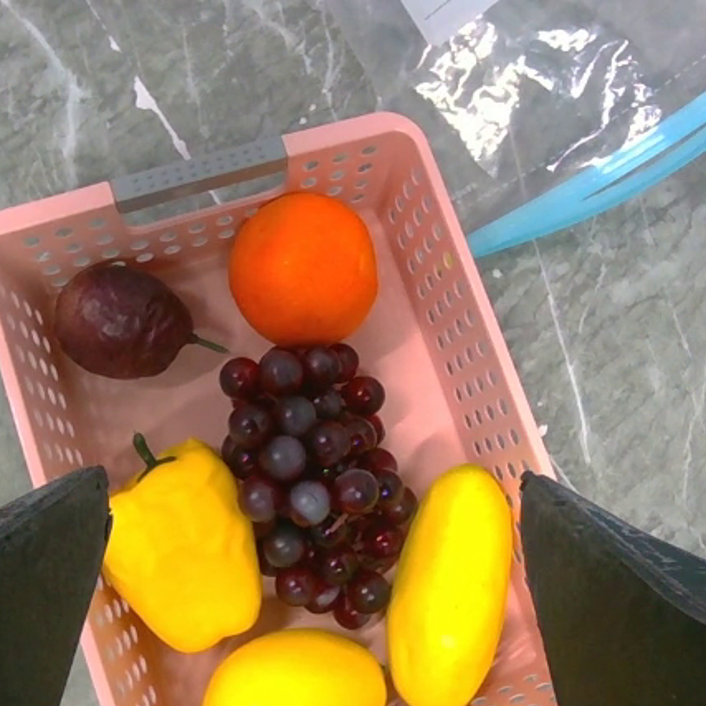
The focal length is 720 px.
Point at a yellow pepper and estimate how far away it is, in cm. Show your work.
Location: (179, 558)
Opposite edges: (176, 648), (195, 440)
Size in the image = sqrt((195 - 176)**2 + (648 - 440)**2) = 209 px
True size ~ 9.3 cm
Depth = focal length * true size / size in the image = 720 * 9.3 / 209 = 32.0 cm
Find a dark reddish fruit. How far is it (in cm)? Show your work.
Location: (121, 321)
Opposite edges: (78, 273), (162, 373)
Size in the image = sqrt((162 - 78)**2 + (373 - 273)**2) = 131 px
True size ~ 6.1 cm
Depth = focal length * true size / size in the image = 720 * 6.1 / 131 = 33.5 cm
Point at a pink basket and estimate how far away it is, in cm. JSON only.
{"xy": [457, 414], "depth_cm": 39.1}
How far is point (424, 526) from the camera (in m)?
0.343
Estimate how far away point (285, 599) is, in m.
0.335
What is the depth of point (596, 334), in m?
0.421
